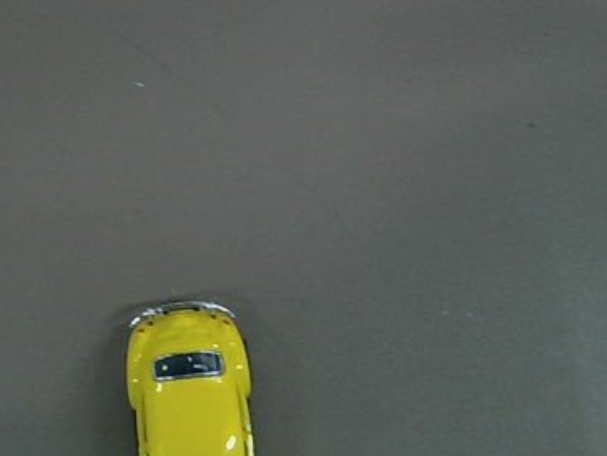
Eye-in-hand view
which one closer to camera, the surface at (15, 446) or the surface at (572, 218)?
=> The surface at (15, 446)
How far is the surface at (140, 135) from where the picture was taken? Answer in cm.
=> 31.4 cm
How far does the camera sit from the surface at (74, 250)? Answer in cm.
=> 30.4 cm
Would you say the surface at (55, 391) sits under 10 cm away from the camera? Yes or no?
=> No
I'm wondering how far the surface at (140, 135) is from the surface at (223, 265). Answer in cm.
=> 6.4 cm
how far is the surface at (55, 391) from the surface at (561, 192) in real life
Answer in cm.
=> 22.4 cm
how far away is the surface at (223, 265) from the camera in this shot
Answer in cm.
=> 31.2 cm
